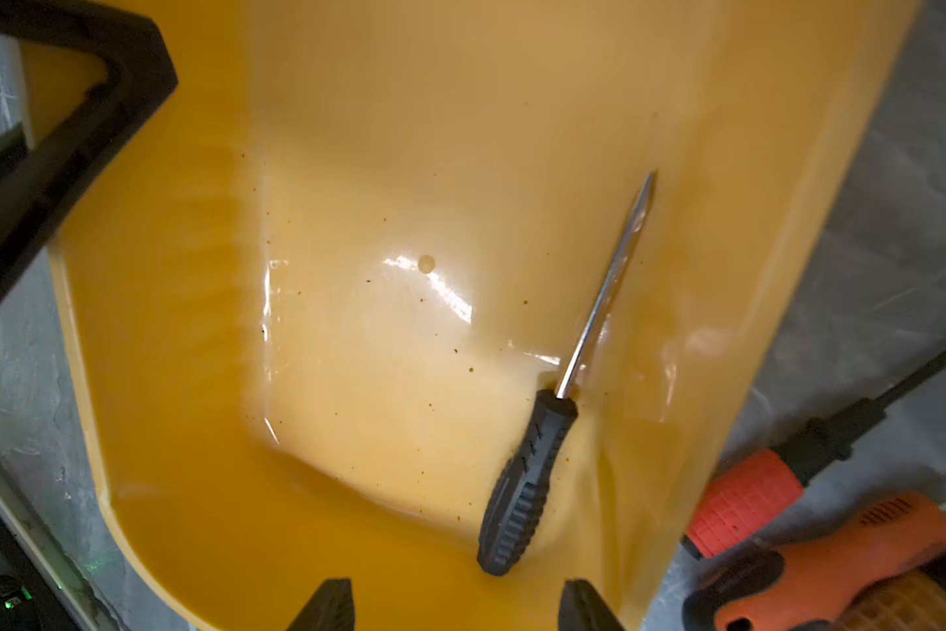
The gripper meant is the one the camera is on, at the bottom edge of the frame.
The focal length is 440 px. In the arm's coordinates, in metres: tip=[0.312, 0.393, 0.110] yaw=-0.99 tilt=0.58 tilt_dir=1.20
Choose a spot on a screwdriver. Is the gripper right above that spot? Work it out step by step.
Screwdriver: pixel (526, 488)
Where the gripper would land: (513, 498)
Error right in the image ≈ 0.005 m
Error up in the image ≈ 0.004 m
Image right, in the arm's axes = (cos(yaw), sin(yaw)) = (cos(-0.99), sin(-0.99)) = (0.549, -0.836)
Image up, in the arm's axes = (-sin(yaw), cos(yaw)) = (0.836, 0.549)
Move = error right · image right + error up · image up = 0.005 · (0.549, -0.836) + 0.004 · (0.836, 0.549) = (0.006, -0.002) m
Target = tip + move = (0.312, 0.393) + (0.006, -0.002) = (0.318, 0.391) m
Length of the move = √(0.006² + (-0.002)²) = 0.006 m
Lined up (within 0.02 m)? 0.006 < 0.02, so yes
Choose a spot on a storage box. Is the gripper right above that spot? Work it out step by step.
Storage box: pixel (417, 127)
Where the gripper would land: (513, 498)
Error right in the image ≈ -0.029 m
Error up in the image ≈ 0.123 m
Image right, in the arm's axes = (cos(yaw), sin(yaw)) = (cos(-0.99), sin(-0.99)) = (0.549, -0.836)
Image up, in the arm's axes = (-sin(yaw), cos(yaw)) = (0.836, 0.549)
Move = error right · image right + error up · image up = -0.029 · (0.549, -0.836) + 0.123 · (0.836, 0.549) = (0.087, 0.092) m
Target = tip + move = (0.312, 0.393) + (0.087, 0.092) = (0.399, 0.485) m
Length of the move = √(0.087² + 0.092²) = 0.127 m
Lined up (within 0.02 m)? 0.127 ≥ 0.02, so no
